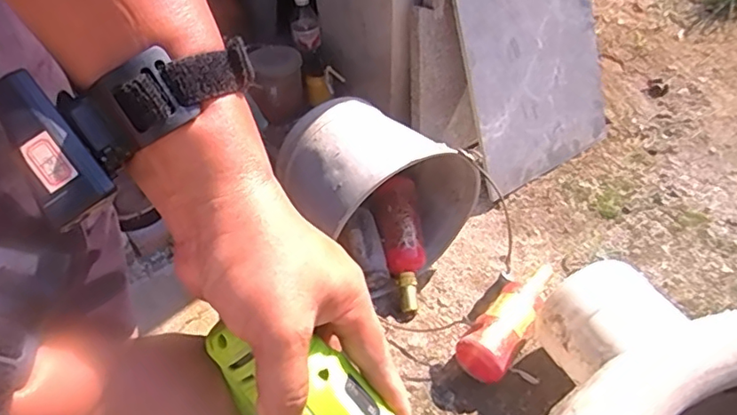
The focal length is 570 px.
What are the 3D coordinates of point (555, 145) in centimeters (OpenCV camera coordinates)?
(38.9, -13.3, 121.4)

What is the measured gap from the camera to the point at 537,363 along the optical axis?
90.3cm

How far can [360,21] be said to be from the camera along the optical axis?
1135mm

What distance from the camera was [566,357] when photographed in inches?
32.09

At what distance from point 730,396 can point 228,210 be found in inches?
20.54

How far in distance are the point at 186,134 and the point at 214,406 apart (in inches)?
5.65

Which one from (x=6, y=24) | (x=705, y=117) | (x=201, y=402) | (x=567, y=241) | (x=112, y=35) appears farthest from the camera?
(x=705, y=117)

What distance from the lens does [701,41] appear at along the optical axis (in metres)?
1.505

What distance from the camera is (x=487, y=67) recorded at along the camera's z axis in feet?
3.495

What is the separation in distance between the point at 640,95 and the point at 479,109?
52.0cm

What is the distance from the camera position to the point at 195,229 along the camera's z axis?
10.56 inches

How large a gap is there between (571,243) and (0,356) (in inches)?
38.95

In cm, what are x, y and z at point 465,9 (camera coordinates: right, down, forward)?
(17.2, -35.6, 101.5)

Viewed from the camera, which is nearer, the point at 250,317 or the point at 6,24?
the point at 250,317

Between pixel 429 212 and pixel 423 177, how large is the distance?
7.1 cm

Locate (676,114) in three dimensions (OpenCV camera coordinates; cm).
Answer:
(68.3, -21.1, 130.3)

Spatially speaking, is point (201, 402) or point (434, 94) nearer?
point (201, 402)

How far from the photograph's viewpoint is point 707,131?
125.8 centimetres

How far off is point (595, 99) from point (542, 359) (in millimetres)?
634

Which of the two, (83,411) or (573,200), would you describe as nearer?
(83,411)

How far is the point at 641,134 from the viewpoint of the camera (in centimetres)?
126.3

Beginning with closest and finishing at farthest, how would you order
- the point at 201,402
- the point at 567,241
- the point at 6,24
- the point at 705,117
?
the point at 201,402 < the point at 6,24 < the point at 567,241 < the point at 705,117

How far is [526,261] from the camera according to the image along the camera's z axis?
1073mm
